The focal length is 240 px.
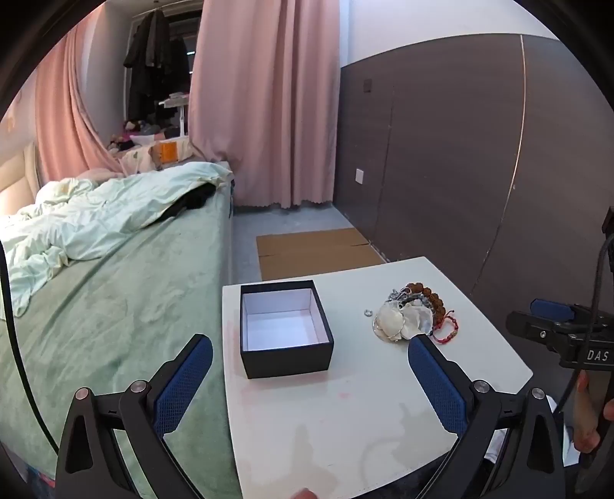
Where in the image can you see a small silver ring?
(368,313)

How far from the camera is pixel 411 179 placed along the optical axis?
37.31 inches

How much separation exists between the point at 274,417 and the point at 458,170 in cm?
89.8

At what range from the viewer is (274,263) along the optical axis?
120.9 cm

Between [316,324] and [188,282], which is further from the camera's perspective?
[188,282]

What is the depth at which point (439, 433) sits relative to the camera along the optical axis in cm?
19.1

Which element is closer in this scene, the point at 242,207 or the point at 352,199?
the point at 352,199

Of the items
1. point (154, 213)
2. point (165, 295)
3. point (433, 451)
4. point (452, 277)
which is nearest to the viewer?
point (433, 451)

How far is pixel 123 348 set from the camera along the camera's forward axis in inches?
10.20

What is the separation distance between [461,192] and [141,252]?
3.305 feet

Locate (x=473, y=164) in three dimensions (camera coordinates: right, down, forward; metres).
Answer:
(0.558, -0.347, 0.602)

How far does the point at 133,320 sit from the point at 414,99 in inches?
47.85

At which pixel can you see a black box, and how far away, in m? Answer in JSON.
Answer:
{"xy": [286, 338], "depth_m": 0.312}

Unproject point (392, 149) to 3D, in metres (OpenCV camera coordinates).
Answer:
(0.417, -0.587, 1.027)

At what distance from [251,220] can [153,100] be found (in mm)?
1477

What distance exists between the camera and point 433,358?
0.08m

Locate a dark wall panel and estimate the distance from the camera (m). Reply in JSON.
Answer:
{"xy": [460, 153], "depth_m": 0.643}

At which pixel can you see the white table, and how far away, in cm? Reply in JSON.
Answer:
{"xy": [345, 422], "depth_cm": 21.6}

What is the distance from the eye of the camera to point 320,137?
1474 millimetres

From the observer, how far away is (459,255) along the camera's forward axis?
749 millimetres

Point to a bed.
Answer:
(96, 307)

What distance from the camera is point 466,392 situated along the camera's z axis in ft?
0.20
